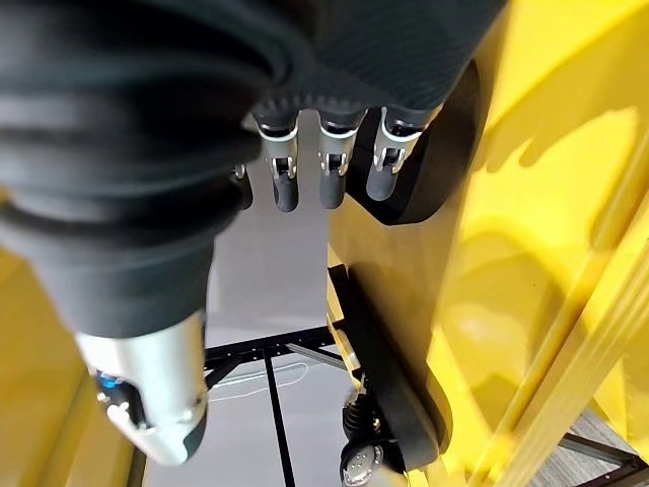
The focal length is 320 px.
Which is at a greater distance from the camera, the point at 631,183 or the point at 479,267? point at 479,267
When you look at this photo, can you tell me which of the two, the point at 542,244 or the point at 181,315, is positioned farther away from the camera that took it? point at 542,244
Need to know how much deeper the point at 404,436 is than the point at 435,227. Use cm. 5.4
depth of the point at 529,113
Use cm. 17.8
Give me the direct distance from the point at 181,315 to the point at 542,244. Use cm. 20.2
